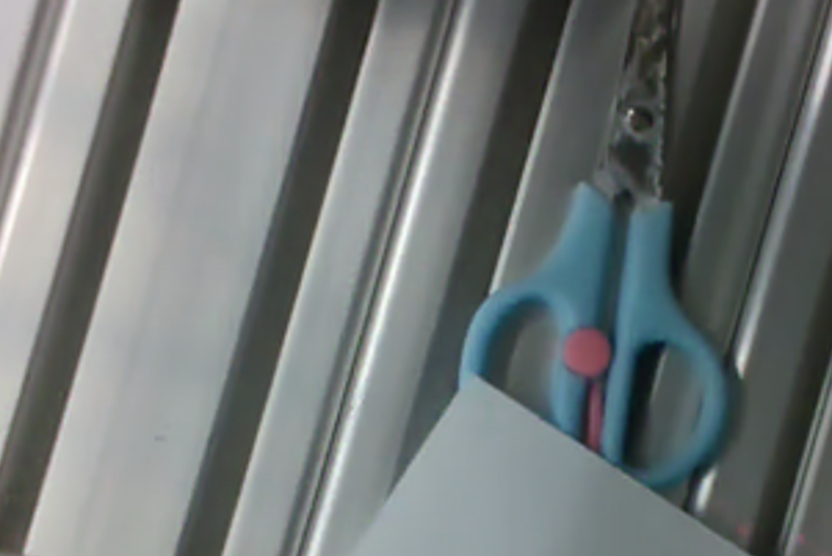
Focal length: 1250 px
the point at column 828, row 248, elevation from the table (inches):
0.0
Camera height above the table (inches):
10.7
